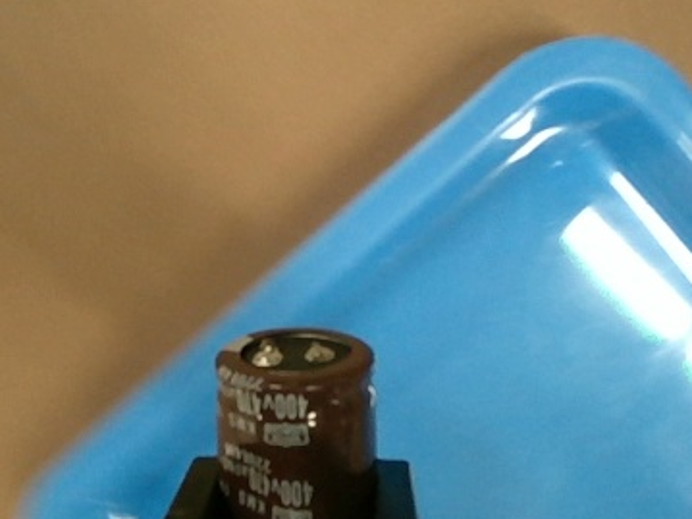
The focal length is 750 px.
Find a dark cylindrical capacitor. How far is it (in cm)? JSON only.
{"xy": [293, 386], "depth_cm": 12.7}
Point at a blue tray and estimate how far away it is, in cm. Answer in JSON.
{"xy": [640, 386], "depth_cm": 25.8}
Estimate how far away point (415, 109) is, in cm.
25.0
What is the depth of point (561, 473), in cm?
26.4
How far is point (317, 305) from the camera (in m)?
0.232
